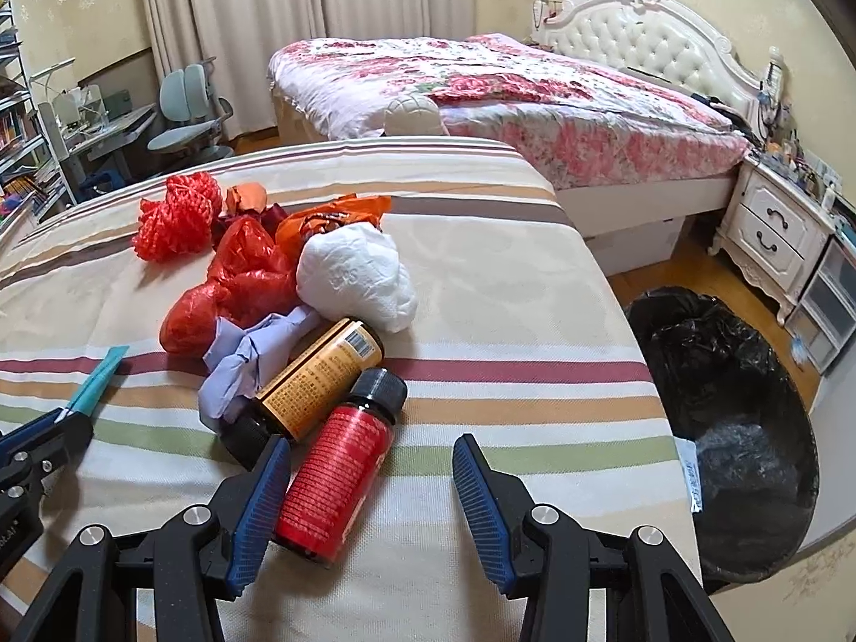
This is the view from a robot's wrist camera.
**Question:** Would the red plastic bag at (x=251, y=283) sit on the right once the photo is rotated through 180 degrees?
**Answer:** yes

**Question:** If this photo were printed as a transparency, would the red plastic bag at (x=251, y=283) appear on the right or left when viewed face-up?
**Answer:** left

